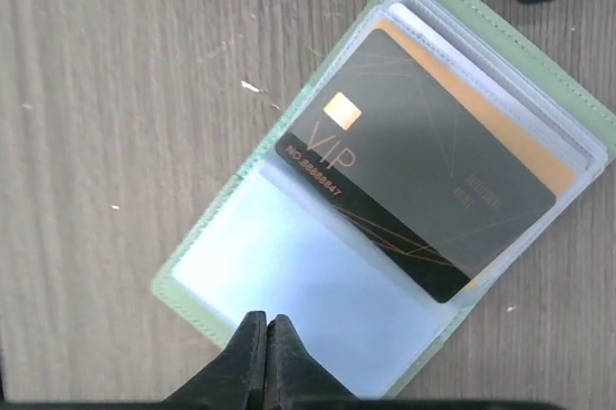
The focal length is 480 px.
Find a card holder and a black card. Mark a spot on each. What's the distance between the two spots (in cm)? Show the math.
Card holder: at (344, 193), depth ≈ 17.7 cm
Black card: at (393, 143), depth ≈ 17.3 cm
Offset in the image plane ≈ 2.4 cm
Depth offset = 17.7 − 17.3 = 0.4 cm
Straight-line distance = √(offset in the image plane² + depth offset²) = √(2.4² + 0.4²) = 2.4 cm
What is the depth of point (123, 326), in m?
0.20
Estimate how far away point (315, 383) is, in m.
0.09
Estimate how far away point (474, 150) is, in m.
0.17
